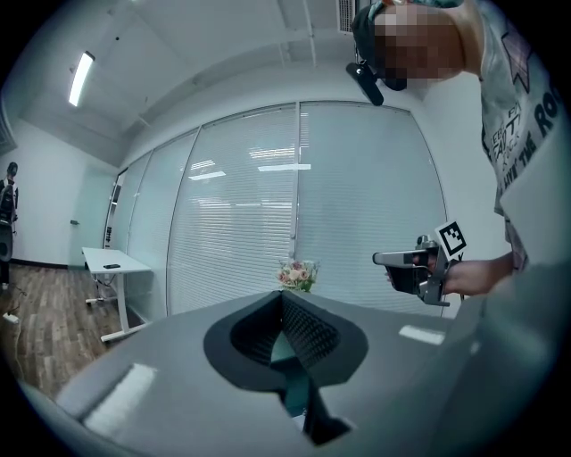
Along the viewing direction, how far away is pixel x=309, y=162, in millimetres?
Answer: Around 870 mm.
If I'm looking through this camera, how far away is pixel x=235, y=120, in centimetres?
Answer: Around 114.1 cm.
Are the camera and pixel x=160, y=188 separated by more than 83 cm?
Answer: Yes.
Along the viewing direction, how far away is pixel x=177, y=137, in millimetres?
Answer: Around 1352 mm.
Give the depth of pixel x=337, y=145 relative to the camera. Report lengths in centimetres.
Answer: Around 85.1 cm.
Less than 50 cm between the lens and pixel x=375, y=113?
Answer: No.
